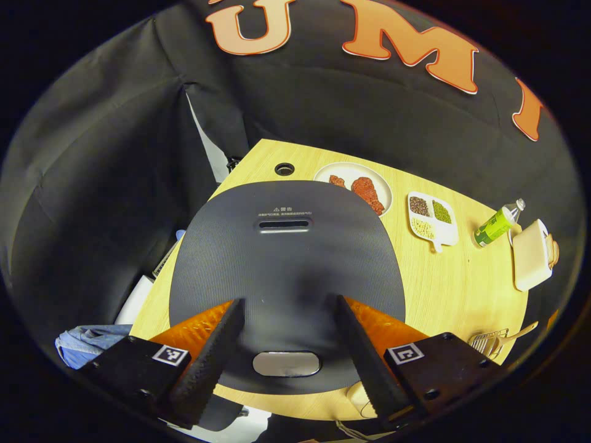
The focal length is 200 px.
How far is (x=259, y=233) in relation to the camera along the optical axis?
189 mm

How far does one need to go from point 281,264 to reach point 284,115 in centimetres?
60.8

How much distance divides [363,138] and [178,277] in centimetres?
59.4

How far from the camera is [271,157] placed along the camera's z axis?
0.581 meters

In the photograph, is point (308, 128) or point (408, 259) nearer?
point (408, 259)

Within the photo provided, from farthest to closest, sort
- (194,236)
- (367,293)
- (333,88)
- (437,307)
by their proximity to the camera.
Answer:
(333,88) > (437,307) > (194,236) > (367,293)

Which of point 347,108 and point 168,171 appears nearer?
point 347,108

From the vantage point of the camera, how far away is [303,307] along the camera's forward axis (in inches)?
5.92

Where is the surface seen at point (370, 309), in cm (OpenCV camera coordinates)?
(5.6, 7.2, 12.3)

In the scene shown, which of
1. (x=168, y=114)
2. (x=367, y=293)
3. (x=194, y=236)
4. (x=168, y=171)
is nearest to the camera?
(x=367, y=293)

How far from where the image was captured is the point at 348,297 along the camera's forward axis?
147mm

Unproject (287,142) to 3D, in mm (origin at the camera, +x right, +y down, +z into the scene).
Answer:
(-26, -309, 626)

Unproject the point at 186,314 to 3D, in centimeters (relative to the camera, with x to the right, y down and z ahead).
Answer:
(-9.7, 9.5, 13.9)

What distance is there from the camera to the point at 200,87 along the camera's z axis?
0.568 m

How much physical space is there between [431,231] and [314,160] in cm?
40.0

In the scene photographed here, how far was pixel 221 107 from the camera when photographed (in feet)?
2.239

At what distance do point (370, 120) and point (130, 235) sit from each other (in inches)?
38.72

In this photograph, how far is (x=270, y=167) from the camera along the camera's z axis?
1.805ft

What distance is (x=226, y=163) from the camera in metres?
1.052

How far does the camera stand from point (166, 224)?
83.5 centimetres

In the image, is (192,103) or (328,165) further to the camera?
(192,103)

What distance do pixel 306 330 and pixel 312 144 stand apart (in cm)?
64.5

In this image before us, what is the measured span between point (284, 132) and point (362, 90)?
0.343m
